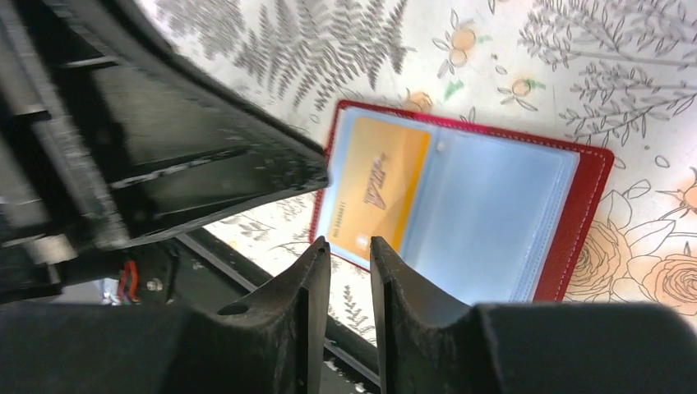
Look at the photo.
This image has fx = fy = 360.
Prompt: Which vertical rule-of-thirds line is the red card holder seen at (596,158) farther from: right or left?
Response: left

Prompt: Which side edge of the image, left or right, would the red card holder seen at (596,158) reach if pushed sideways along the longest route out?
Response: left

